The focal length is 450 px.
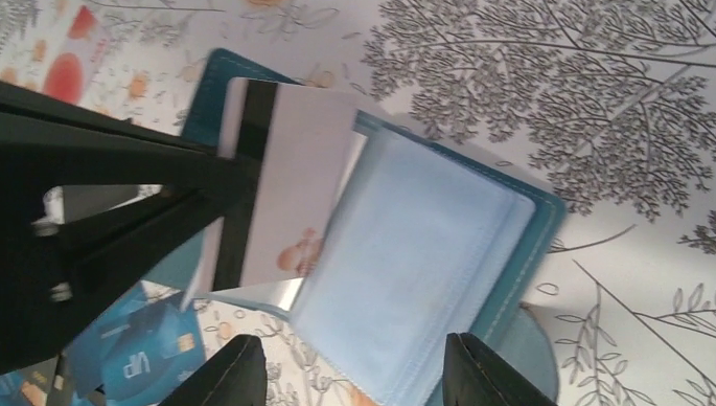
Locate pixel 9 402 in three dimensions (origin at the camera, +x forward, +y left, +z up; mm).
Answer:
(327, 258, -148)

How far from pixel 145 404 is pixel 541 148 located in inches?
9.80

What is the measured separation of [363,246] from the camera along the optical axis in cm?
18.6

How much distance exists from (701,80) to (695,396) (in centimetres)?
10.0

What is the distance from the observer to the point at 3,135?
0.10m

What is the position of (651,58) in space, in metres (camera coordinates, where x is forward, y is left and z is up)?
(0.152, -0.100, 0.049)

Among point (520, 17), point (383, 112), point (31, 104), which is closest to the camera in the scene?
point (31, 104)

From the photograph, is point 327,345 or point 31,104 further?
point 327,345

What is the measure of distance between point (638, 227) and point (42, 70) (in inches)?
16.15

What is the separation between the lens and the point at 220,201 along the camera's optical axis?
0.15m

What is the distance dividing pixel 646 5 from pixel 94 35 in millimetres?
334

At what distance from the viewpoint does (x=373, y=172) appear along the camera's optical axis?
0.19 meters

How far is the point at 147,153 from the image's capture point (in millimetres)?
125

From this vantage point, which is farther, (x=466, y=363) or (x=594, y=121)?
(x=594, y=121)

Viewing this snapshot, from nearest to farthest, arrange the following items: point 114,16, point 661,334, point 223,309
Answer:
point 661,334
point 223,309
point 114,16

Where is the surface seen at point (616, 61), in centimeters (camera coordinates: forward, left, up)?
(15.7, -9.1, 5.0)

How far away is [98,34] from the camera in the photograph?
0.31 m

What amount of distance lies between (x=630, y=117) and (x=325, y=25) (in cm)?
13.9

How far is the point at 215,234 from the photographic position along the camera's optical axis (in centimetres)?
16.4

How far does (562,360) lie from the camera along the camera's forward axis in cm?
15.8

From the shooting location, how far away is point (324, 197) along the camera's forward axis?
0.19m

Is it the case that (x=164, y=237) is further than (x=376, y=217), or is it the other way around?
(x=376, y=217)

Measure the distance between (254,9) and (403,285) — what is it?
0.555 ft
